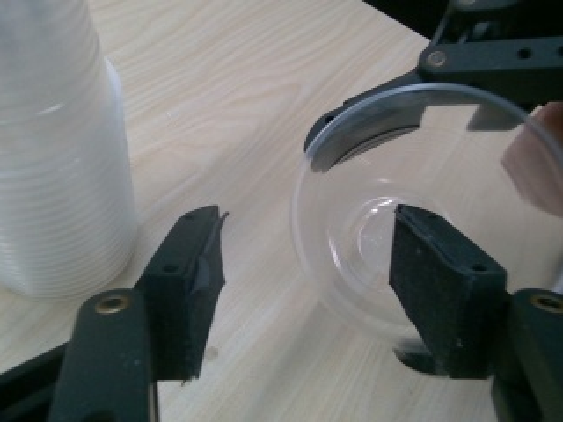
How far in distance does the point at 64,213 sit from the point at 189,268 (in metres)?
0.080

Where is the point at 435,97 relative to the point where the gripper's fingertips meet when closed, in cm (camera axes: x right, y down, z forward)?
(3.9, -4.1, 0.1)

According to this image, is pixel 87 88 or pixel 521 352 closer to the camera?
pixel 521 352

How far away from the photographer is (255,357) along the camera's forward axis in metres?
0.183

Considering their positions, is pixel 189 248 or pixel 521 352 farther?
pixel 189 248

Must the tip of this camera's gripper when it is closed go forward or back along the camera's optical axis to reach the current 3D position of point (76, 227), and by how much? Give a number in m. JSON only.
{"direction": "forward", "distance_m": 0.028}

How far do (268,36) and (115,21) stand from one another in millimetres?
129

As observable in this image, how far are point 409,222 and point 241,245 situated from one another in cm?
13.3

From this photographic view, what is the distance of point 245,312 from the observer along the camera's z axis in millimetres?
194

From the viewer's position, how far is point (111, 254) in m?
0.172

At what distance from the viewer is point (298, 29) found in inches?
14.26

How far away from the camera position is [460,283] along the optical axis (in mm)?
72

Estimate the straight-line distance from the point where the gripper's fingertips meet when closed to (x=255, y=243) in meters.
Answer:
0.108

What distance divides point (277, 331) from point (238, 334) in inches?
0.78

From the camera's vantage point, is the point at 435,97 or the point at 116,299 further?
the point at 435,97

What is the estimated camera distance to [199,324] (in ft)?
0.271

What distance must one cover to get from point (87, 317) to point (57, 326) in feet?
0.420

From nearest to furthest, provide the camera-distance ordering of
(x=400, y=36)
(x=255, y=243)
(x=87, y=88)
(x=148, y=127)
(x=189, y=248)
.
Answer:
(x=189, y=248)
(x=87, y=88)
(x=255, y=243)
(x=148, y=127)
(x=400, y=36)

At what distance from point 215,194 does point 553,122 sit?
167 mm

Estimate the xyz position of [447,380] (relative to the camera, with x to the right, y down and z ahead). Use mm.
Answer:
(87, 89, 200)

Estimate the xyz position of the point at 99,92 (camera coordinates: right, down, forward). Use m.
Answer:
(-0.058, -0.037, 0.118)

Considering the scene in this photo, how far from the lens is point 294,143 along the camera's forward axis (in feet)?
0.894

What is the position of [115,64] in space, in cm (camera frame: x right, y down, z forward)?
(-12.2, -10.7, 27.4)

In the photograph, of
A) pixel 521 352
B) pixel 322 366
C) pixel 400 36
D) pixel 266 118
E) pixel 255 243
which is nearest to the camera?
pixel 521 352

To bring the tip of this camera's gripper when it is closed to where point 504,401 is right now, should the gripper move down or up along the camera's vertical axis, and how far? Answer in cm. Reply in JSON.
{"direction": "down", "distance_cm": 2.5}

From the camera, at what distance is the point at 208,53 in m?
0.308

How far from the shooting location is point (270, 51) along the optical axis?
12.99 inches
